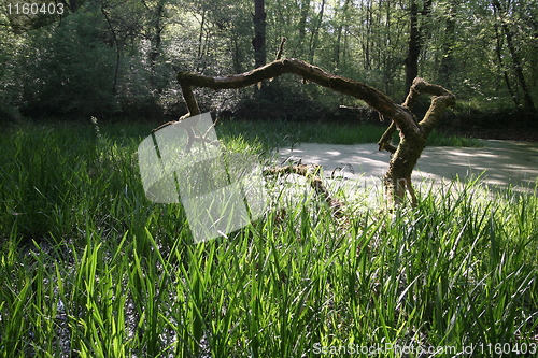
deeper object, pixel (472, 235) vs pixel (409, 129)	pixel (409, 129)
the fallen log at (356, 90) distance from pixel (439, 103)	0.74 m
the fallen log at (356, 90) depth (from camera)	4.52 m
real distance pixel (409, 129) to pixel (472, 235)	1.24 m
